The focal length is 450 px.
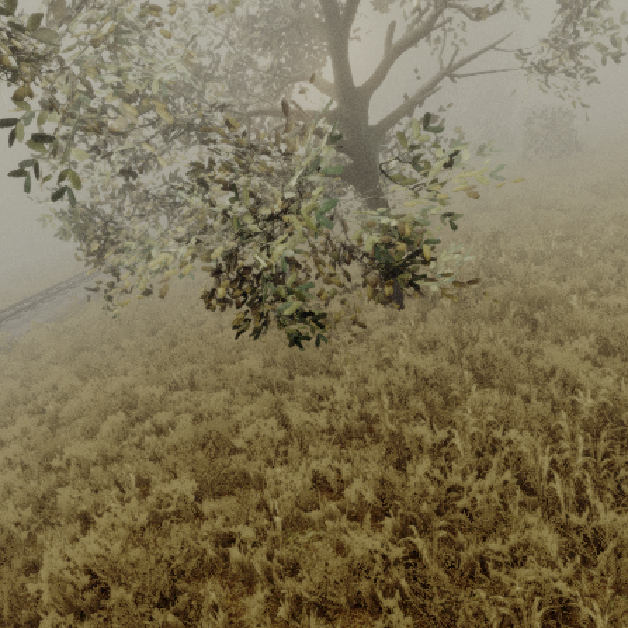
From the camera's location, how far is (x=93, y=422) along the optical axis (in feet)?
24.8

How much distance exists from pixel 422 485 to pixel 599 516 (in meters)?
1.51

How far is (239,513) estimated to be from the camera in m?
4.75

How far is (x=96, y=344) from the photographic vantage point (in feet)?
39.8

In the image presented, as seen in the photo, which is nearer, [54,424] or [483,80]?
[54,424]

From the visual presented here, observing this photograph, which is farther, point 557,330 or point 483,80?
point 483,80

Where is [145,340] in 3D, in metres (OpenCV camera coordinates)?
(-4.37, 0.70, 11.18)

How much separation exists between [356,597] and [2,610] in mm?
3518

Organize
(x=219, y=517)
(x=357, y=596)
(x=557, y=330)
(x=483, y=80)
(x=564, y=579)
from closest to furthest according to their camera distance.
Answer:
(x=564, y=579) < (x=357, y=596) < (x=219, y=517) < (x=557, y=330) < (x=483, y=80)

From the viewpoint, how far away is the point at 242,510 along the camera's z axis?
16.3 feet

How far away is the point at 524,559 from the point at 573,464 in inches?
39.9

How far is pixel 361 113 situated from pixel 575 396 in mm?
6559

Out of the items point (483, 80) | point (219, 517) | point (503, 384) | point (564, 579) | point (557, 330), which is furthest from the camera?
point (483, 80)

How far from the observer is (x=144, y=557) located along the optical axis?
4.11 meters

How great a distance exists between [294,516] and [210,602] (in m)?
1.29

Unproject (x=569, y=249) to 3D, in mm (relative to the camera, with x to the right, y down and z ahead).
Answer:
(5699, -1448, 10742)

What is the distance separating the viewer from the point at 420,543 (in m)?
3.91

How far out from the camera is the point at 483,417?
17.2 ft

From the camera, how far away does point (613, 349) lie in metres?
6.93

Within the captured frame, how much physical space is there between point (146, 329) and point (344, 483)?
8.81 m

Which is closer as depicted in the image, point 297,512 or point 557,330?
point 297,512

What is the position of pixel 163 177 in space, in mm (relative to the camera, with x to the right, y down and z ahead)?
(-3480, -3110, 10023)
